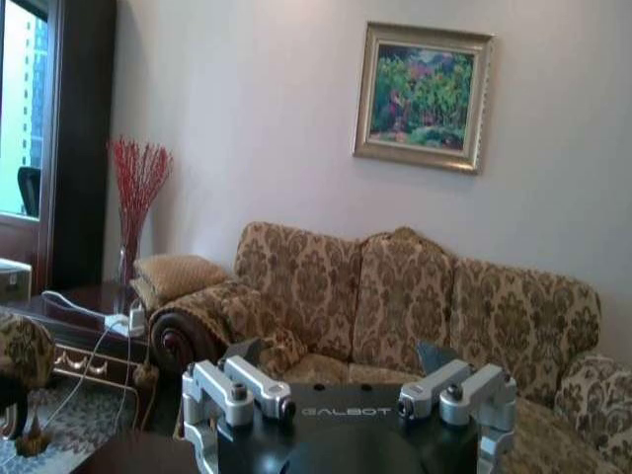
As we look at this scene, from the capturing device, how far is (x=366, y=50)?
6.938 feet

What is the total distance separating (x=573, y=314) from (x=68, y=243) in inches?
120.11

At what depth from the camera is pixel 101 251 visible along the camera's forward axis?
236.7 cm

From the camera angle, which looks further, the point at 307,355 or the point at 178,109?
the point at 178,109

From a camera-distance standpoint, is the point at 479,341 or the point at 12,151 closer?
the point at 479,341

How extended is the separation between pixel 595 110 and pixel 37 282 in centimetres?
353.5

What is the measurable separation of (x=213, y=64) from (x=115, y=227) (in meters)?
1.17

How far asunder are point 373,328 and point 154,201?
1712 millimetres

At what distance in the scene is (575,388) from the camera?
159.6cm

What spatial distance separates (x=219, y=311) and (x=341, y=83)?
138.0 centimetres

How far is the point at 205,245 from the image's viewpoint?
2306 millimetres

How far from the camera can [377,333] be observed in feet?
6.00

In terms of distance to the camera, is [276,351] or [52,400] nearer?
[276,351]

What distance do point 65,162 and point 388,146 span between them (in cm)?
207.4

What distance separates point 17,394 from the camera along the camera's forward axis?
99.5cm

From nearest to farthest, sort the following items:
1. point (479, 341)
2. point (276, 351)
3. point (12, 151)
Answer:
1. point (276, 351)
2. point (479, 341)
3. point (12, 151)

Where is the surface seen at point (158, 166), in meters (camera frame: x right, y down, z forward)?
(-1.133, -0.391, 2.232)

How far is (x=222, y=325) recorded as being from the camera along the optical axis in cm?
146.4

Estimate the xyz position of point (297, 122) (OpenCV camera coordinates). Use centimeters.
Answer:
(-15.7, -60.8, 220.7)

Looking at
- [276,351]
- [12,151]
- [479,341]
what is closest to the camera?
[276,351]

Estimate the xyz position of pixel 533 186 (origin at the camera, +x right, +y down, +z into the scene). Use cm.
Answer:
(135.4, -26.1, 203.4)

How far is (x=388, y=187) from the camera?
2149 mm

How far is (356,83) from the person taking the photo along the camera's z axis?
2147 millimetres
